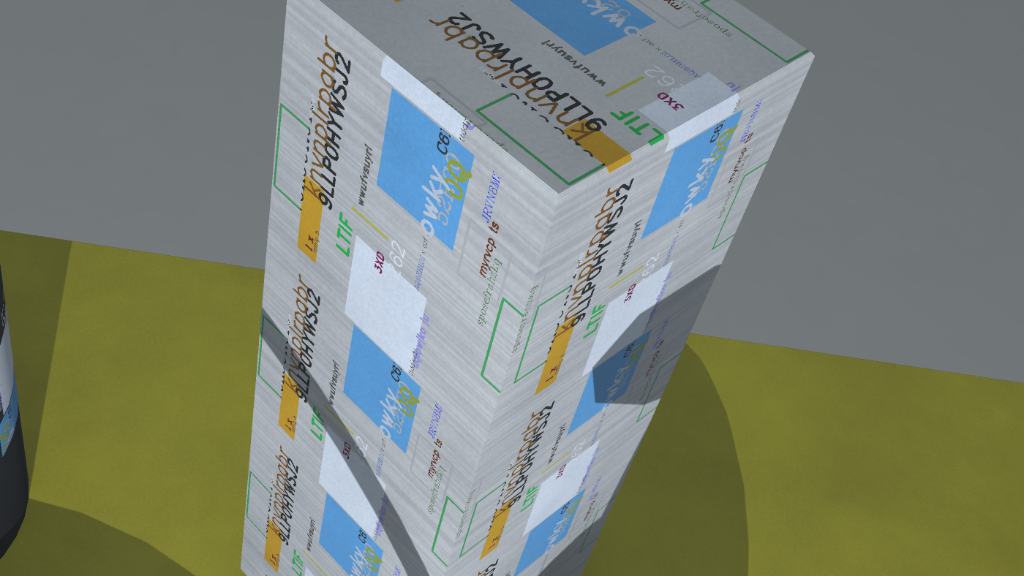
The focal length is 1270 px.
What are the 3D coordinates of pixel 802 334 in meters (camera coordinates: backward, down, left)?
(-1.472, 0.054, -0.336)

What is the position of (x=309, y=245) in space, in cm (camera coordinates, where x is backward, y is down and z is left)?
(-26.1, -0.9, 4.1)

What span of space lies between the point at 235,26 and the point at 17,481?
1.38 meters

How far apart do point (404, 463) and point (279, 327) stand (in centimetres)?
4.3

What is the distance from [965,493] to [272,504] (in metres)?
0.25

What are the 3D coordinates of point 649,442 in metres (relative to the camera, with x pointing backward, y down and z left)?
(-0.431, 0.052, -0.046)

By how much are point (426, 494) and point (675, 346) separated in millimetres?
70

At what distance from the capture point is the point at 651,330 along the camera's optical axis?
278mm

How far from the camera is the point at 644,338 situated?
278 mm

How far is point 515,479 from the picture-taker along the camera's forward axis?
0.899ft

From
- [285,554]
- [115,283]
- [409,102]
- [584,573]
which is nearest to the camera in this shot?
[409,102]

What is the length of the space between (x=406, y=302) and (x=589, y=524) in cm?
12.8

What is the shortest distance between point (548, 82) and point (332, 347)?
0.276 ft

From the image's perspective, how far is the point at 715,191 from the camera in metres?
0.25

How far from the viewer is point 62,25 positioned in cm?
159.0

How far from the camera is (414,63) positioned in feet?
0.71

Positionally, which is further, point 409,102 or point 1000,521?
point 1000,521

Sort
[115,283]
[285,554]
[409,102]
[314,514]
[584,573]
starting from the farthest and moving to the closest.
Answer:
[115,283] > [584,573] > [285,554] > [314,514] > [409,102]

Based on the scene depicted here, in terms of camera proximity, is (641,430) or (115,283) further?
(115,283)

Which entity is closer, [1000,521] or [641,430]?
[641,430]

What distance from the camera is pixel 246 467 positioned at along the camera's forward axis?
1.289 feet

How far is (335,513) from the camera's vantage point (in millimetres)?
307

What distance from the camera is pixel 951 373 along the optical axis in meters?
0.48
